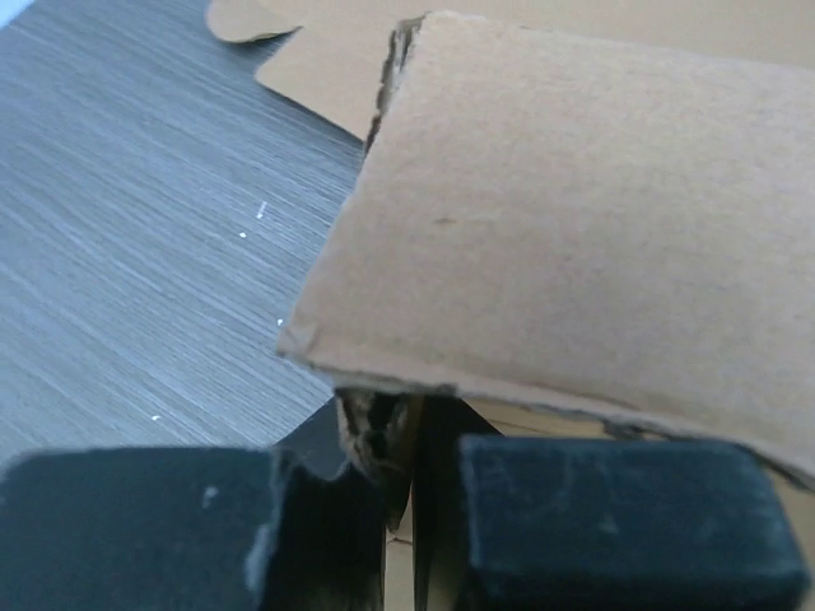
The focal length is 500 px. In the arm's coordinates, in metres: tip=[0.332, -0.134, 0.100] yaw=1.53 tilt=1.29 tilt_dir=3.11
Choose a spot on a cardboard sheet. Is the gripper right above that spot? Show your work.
Cardboard sheet: pixel (573, 232)
Spot straight below the gripper: (397, 369)
Gap right in the picture ≈ 0.025 m
Gap up in the picture ≈ -0.008 m (measured parallel to the ground, though from here the point appears above the landing spot)
Picture right, in the arm's axes = (cos(yaw), sin(yaw)) = (cos(1.53), sin(1.53)) = (0.041, 0.999)
Picture up, in the arm's axes = (-sin(yaw), cos(yaw)) = (-0.999, 0.041)
Move = gap right · picture right + gap up · picture up = 0.025 · (0.041, 0.999) + (-0.008) · (-0.999, 0.041) = (0.009, 0.025) m
Target = tip + move = (0.332, -0.134) + (0.009, 0.025) = (0.341, -0.109) m
Length of the move = √(0.009² + 0.025²) = 0.027 m
Lined up (within 0.02 m)? 0.027 ≥ 0.02, so no
